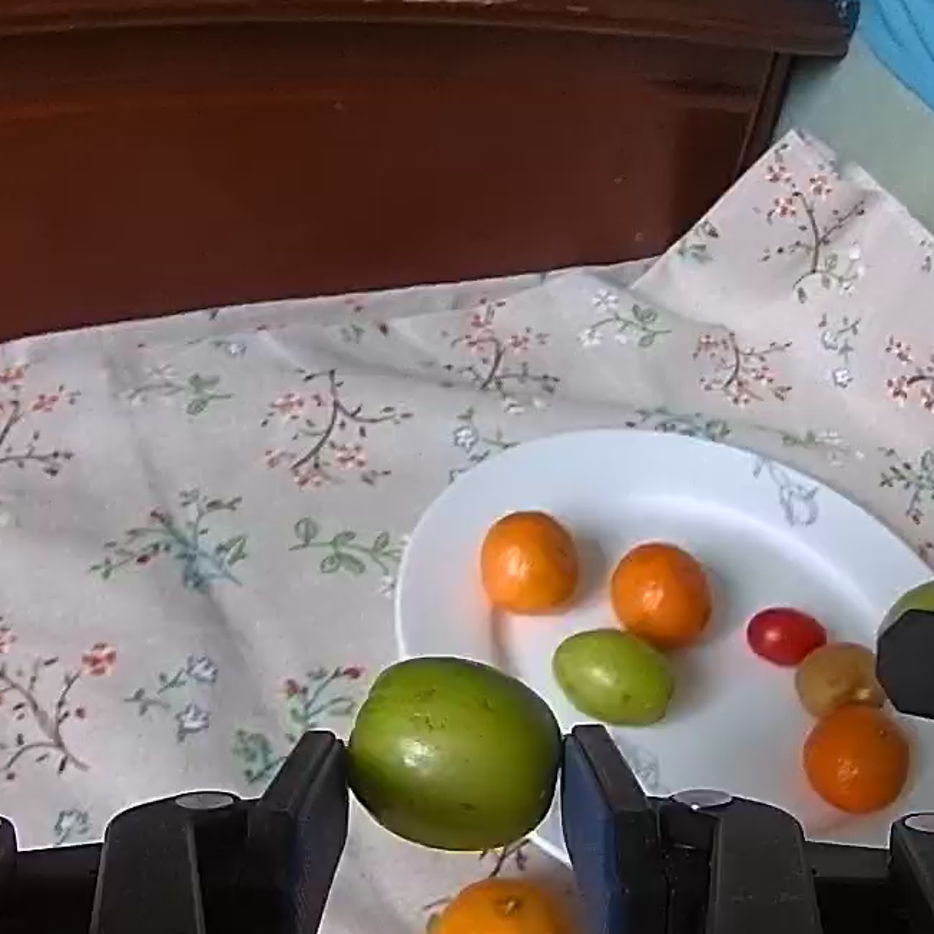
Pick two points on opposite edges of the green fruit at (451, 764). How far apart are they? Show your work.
True size ≈ 2.8 cm
Opposite edges: (435, 847), (472, 660)
Size in the image = √((472 - 435)² + (847 - 660)²) = 191 px
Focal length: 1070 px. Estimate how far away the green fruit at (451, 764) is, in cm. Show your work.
Depth = focal length × true size / size in the image = 1070 × 2.8 / 191 = 15.7 cm
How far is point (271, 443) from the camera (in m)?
0.378
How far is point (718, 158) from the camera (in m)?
0.484
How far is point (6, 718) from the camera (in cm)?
27.6
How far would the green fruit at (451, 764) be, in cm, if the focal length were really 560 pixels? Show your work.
Depth = focal length × true size / size in the image = 560 × 2.8 / 191 = 8.2 cm
